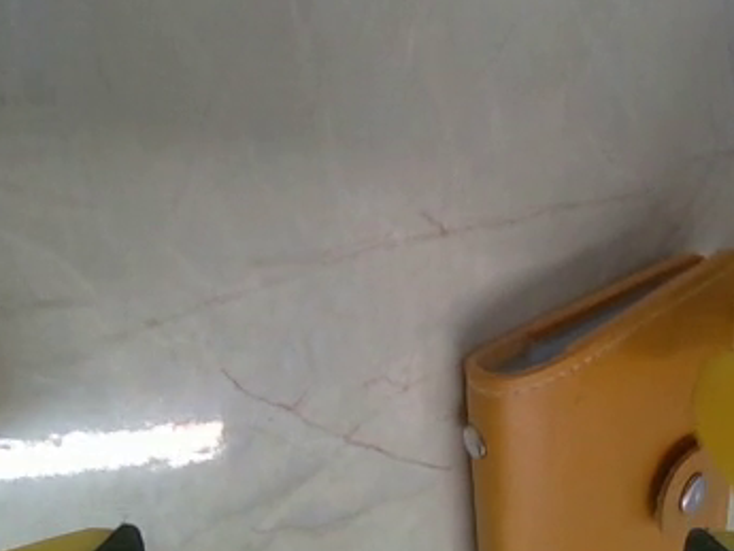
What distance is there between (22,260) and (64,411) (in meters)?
0.022

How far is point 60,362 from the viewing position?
11.1cm

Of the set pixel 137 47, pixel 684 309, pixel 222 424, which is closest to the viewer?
pixel 137 47

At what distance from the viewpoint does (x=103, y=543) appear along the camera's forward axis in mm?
85

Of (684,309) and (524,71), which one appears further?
(684,309)

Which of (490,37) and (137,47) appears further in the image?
(490,37)

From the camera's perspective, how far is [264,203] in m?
0.122

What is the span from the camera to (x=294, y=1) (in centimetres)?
11.5

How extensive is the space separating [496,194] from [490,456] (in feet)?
0.161

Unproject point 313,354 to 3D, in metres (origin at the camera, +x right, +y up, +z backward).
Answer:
(-0.008, -0.013, -0.137)

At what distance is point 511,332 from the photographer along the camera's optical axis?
164mm

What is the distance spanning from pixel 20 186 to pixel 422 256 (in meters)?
0.068

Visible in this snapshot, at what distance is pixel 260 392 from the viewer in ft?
0.434

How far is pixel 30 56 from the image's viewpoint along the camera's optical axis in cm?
9.7

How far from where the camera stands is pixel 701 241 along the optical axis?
0.201m

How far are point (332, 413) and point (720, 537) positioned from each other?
0.241ft

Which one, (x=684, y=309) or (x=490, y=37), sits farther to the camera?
(x=684, y=309)

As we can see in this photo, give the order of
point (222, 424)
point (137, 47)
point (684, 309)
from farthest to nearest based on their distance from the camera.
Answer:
point (684, 309) → point (222, 424) → point (137, 47)

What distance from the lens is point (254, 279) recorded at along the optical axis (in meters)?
0.125

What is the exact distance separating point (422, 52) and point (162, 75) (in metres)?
0.043

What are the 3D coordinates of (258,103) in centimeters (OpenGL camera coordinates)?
(-1.5, 2.4, -11.6)

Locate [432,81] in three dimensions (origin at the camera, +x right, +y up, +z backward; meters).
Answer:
(0.011, 0.031, -0.134)

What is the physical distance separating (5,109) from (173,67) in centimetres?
2.1
